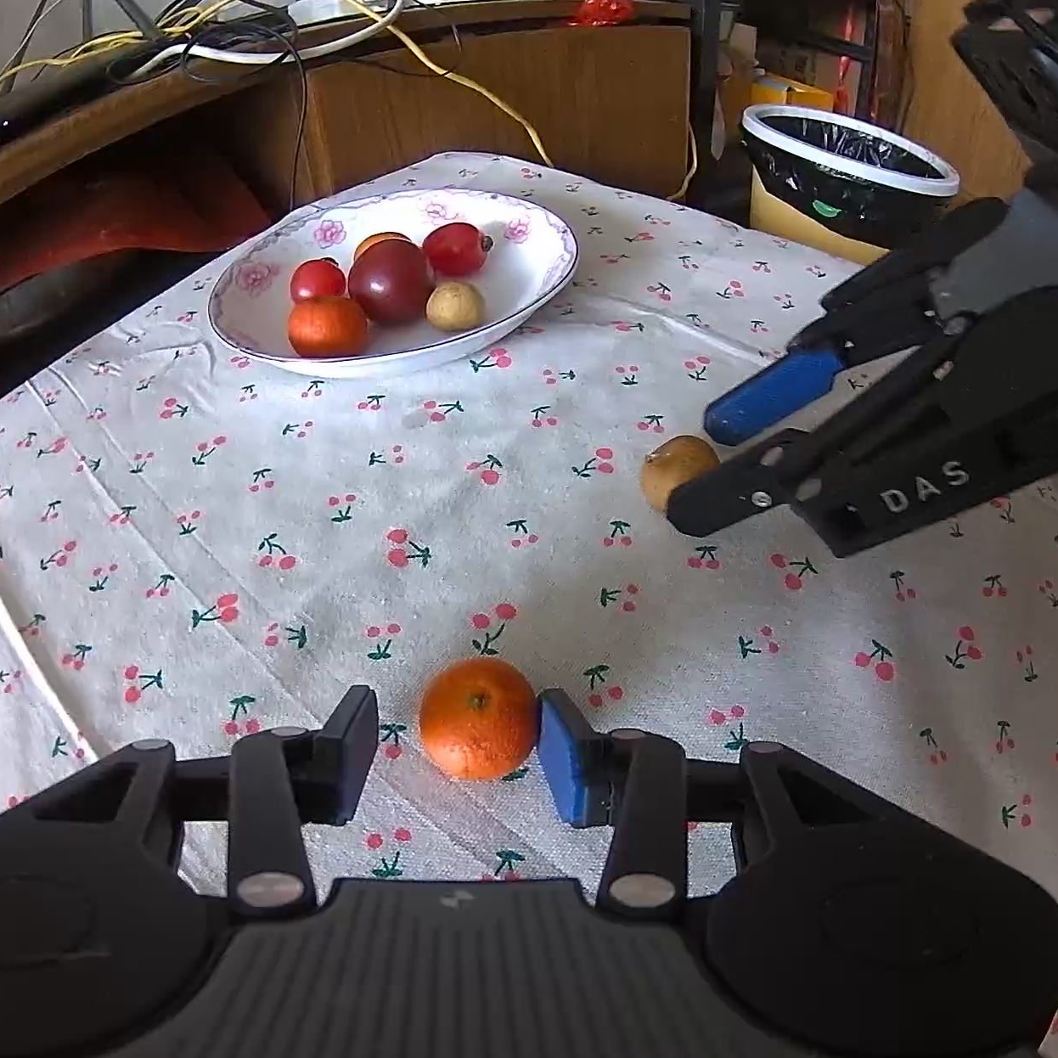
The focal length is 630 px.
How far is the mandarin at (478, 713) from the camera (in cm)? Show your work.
True span ≈ 2.9 cm
Edges: (478, 656), (478, 780)
Span in pixels = 780 − 656 = 124 px
Distance from the camera = focal length × true span ÷ span in pixels = 630 × 2.9 ÷ 124 = 14.7 cm
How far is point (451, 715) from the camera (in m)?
0.137
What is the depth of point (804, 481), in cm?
13.8
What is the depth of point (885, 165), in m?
0.527
